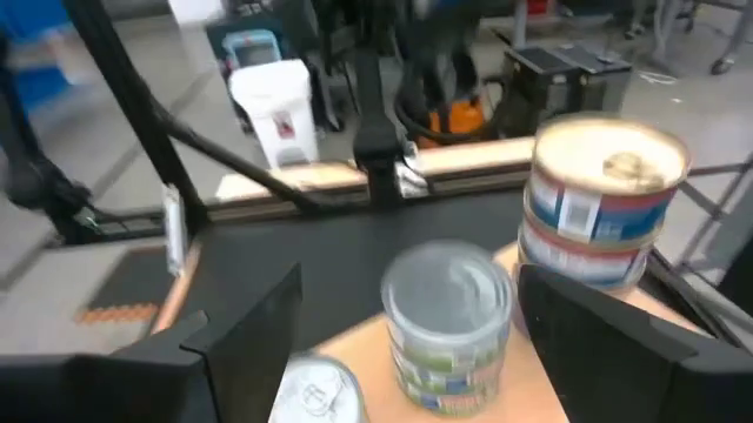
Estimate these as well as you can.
1. Tell me whether the tin at pixel x=607, y=268 is left or right of the end effector. Answer in JSON.
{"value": "right"}
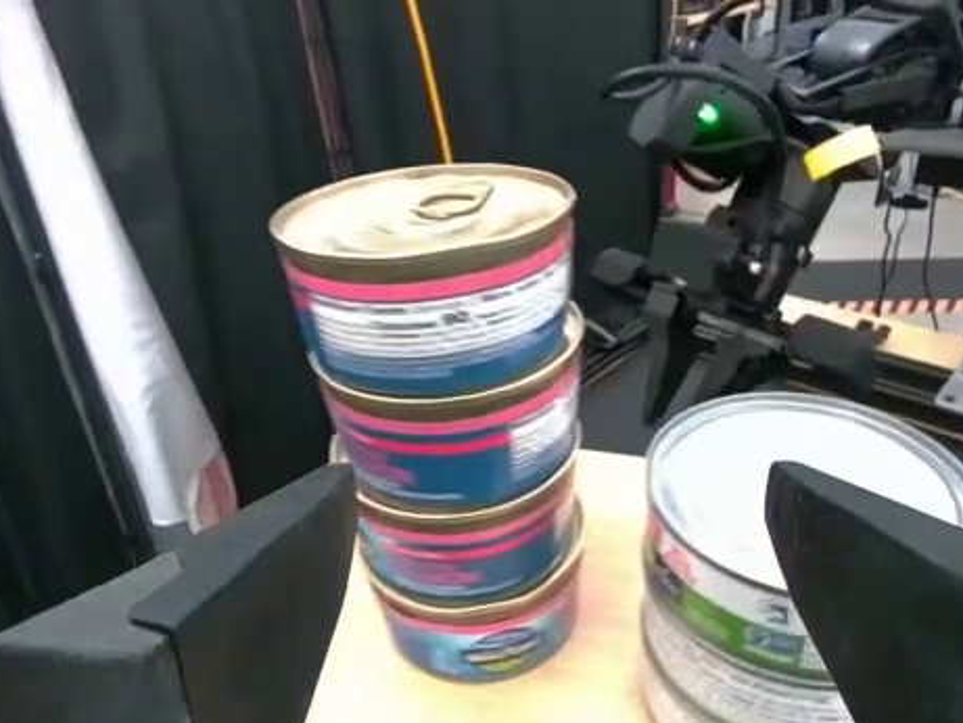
2. Tell me whether the can at pixel x=425, y=249 is left or right of the end effector. Answer in JSON.
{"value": "left"}
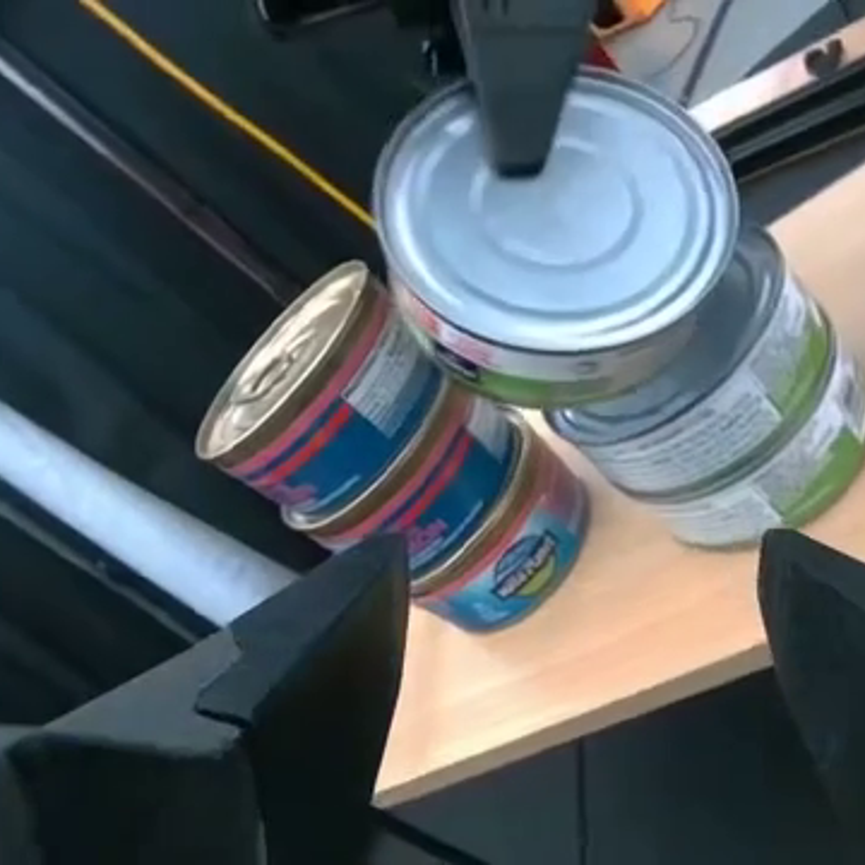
3. Tell me whether the blue-and-red salmon can at pixel x=323, y=404 is left or right of the end effector. Answer in JSON.
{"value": "left"}
